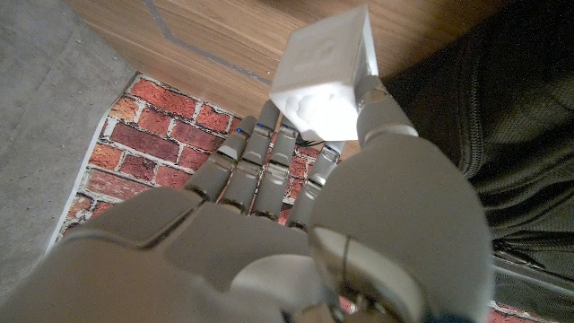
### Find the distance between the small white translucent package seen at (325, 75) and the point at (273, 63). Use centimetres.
23.0 cm.

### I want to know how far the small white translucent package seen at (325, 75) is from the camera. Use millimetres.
106 mm.

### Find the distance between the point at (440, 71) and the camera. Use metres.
0.174 m.

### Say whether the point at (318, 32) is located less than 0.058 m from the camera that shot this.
Nope.

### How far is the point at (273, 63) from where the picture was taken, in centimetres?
30.6 cm.

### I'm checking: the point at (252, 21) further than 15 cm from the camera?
Yep.

